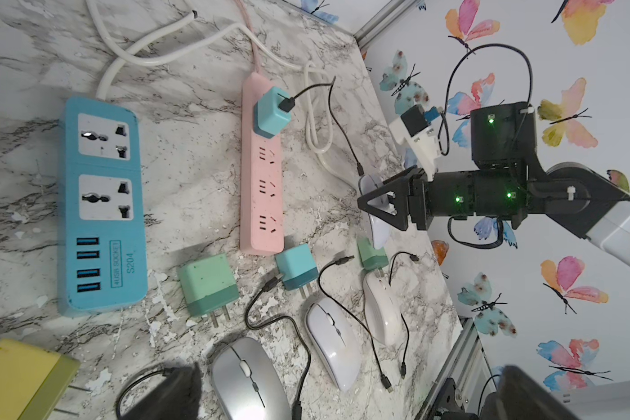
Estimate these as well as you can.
**Question:** gripper aperture needed for the teal charger? Answer in inches. Reply in plain English.
**Answer:** Maybe 2.3 inches.

**Question:** How far from the camera would you say the teal charger is? Answer in inches. Reply in plain English.
**Answer:** 13.9 inches, roughly.

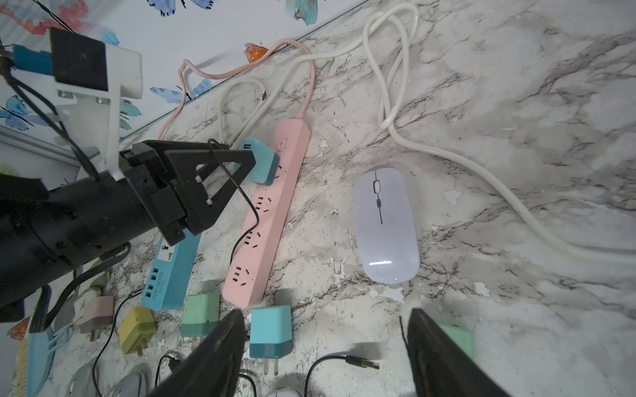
**Question:** gripper aperture needed for the lilac wireless mouse? Answer in inches. Reply in plain English.
**Answer:** Maybe 2.3 inches.

**Question:** How far from the camera would you say the blue strip is? Answer in inches. Reply in plain English.
**Answer:** 12.2 inches, roughly.

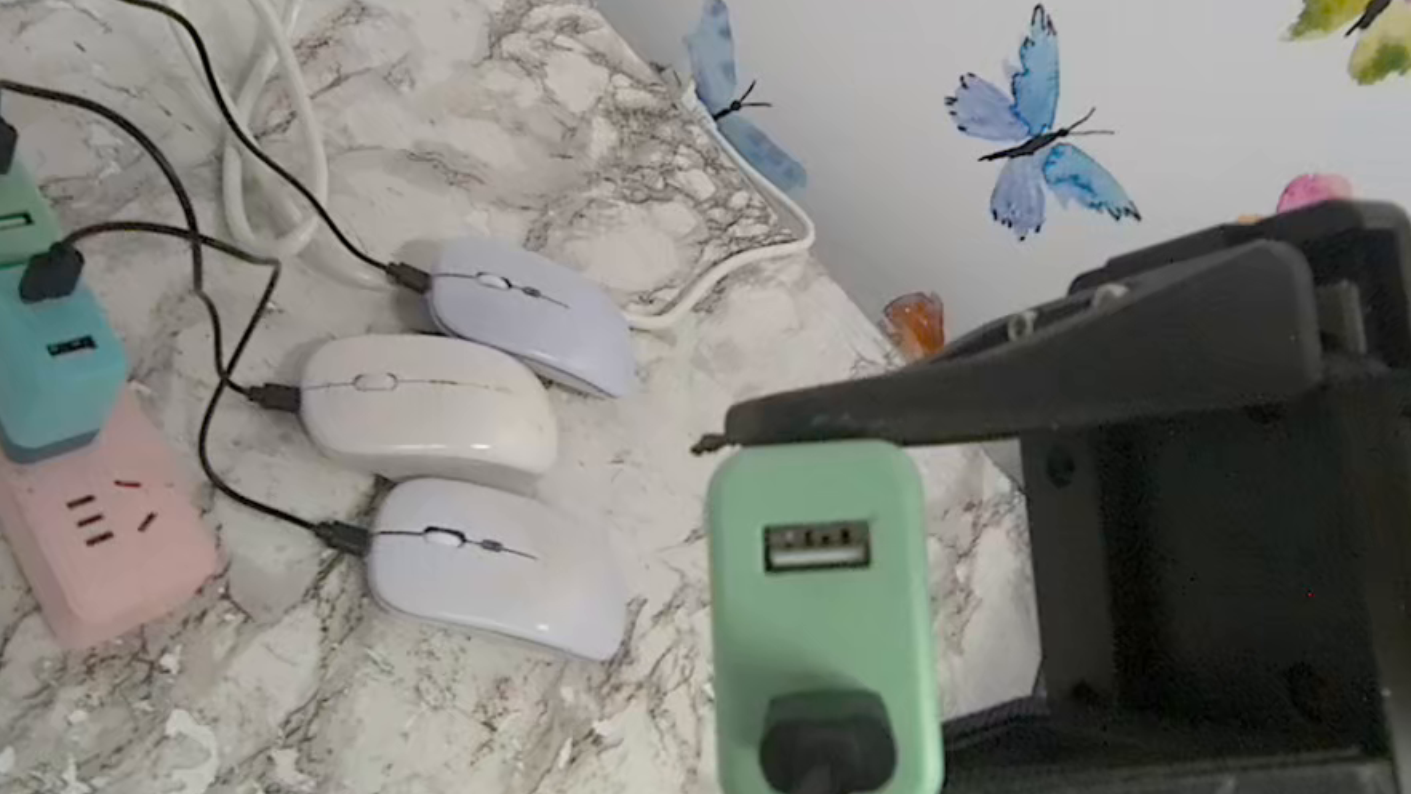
**Question:** gripper aperture needed for the pale mice? Answer in inches. Reply in plain English.
**Answer:** Maybe 2.2 inches.

**Question:** How far from the camera would you say the green adapter is? Answer in inches. Reply in plain English.
**Answer:** 4.5 inches, roughly.

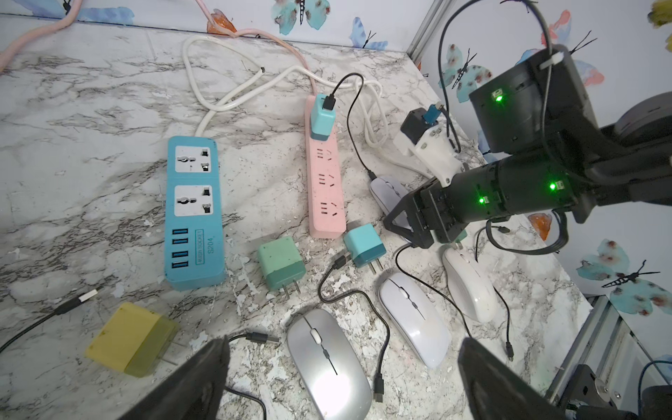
**Question:** How far from the camera would you say the silver mouse is? Answer in inches. Reply in plain English.
**Answer:** 9.1 inches, roughly.

